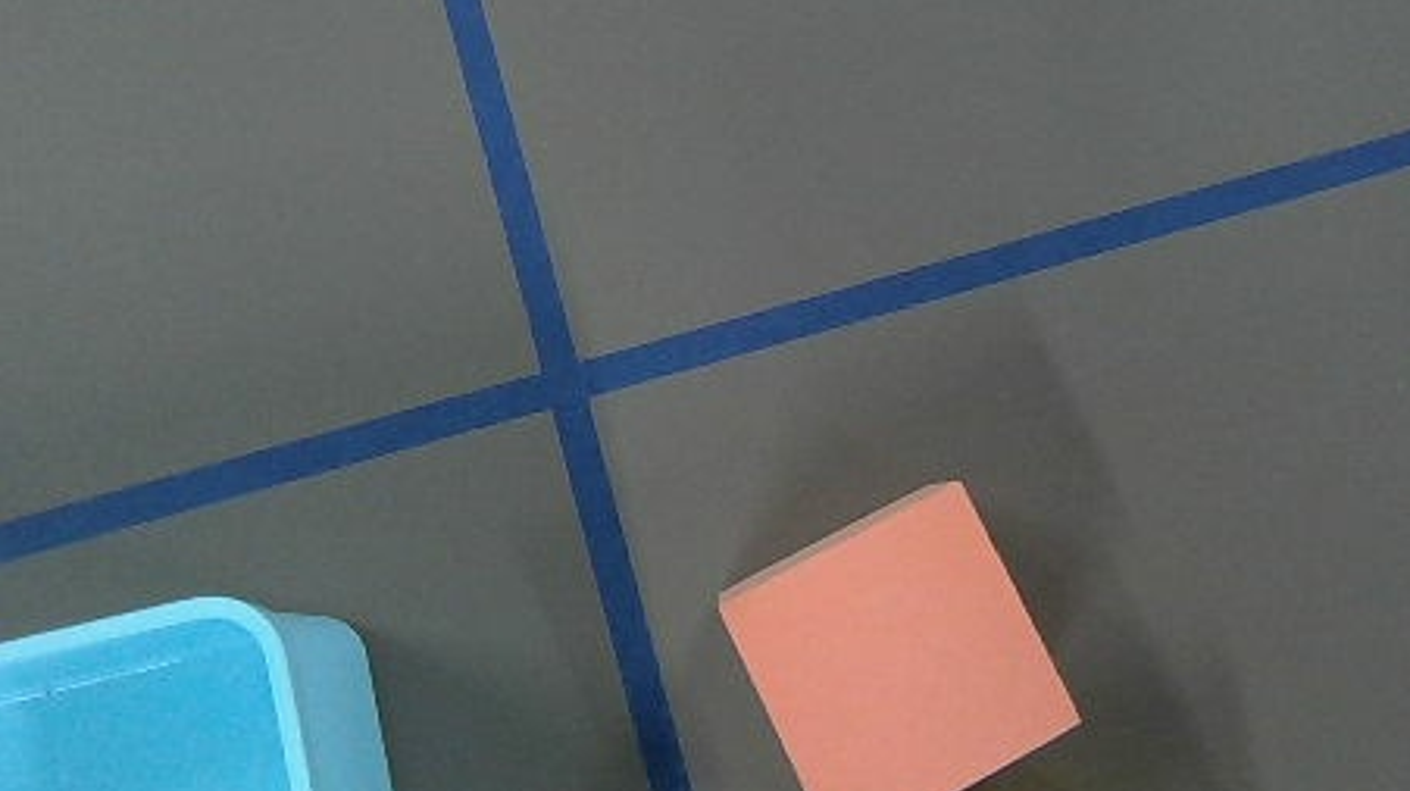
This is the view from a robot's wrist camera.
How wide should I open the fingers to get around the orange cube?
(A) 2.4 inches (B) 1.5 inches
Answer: A
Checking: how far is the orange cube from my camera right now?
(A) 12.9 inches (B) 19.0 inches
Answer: A
